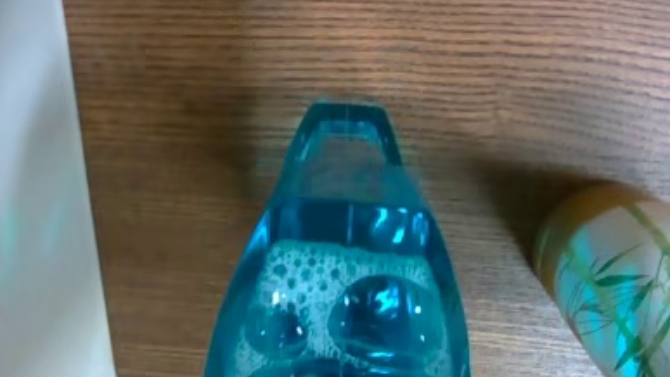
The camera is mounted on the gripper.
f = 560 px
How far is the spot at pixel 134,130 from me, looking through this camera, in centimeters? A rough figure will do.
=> Somewhere near 20 centimeters.
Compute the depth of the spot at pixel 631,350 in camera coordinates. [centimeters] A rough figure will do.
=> Close to 13 centimeters.
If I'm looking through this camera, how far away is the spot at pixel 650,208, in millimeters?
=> 166 millimeters, roughly.
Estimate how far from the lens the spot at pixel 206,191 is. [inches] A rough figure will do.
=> It's 8 inches away.
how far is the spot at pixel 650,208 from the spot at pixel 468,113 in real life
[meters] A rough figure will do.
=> That's roughly 0.06 meters.
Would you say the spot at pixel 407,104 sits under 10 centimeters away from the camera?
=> No.
